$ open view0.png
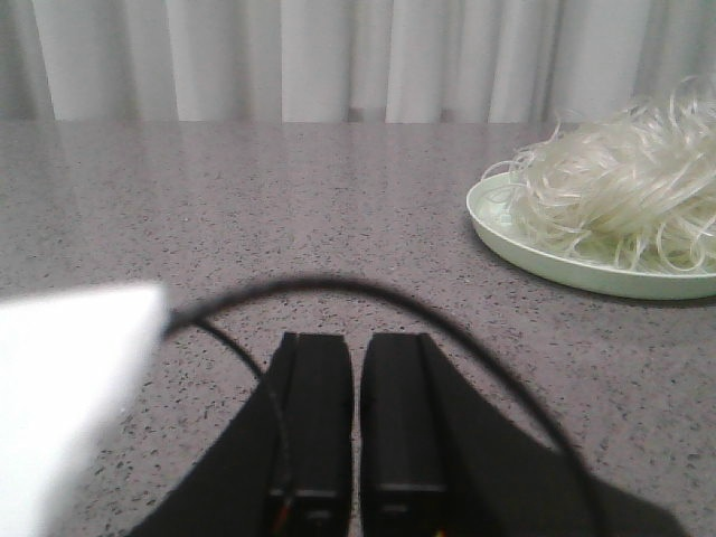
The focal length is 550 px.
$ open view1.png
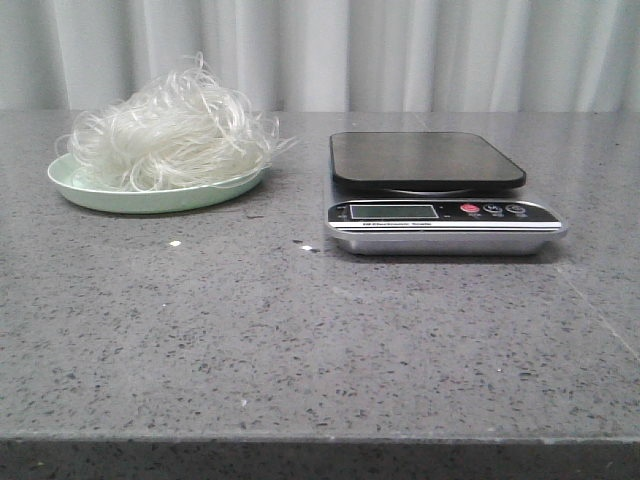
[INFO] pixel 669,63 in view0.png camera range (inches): 27.2
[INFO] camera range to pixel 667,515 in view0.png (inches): 2.5
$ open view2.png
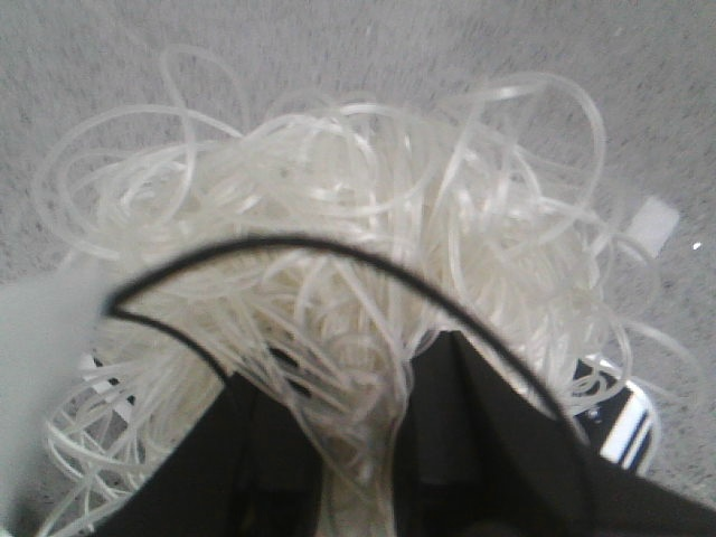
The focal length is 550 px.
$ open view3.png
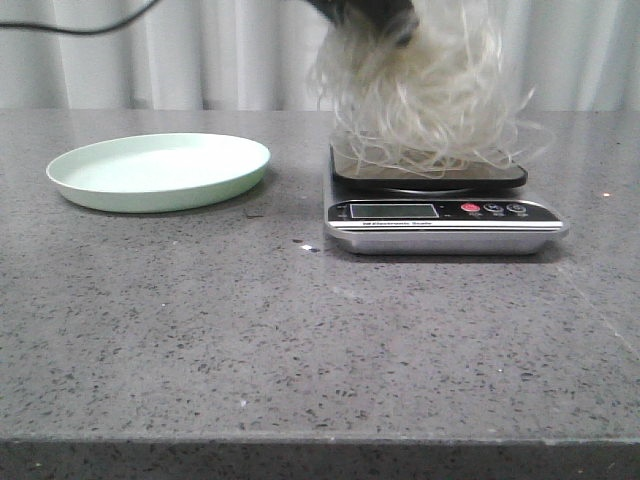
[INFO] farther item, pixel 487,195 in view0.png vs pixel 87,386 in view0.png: pixel 487,195 in view0.png
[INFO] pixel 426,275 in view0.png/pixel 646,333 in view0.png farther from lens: pixel 426,275 in view0.png
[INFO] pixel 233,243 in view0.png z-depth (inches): 14.3
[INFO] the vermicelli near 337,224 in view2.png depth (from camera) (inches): 4.8
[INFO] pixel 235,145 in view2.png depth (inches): 5.1
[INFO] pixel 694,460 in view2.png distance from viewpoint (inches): 9.8
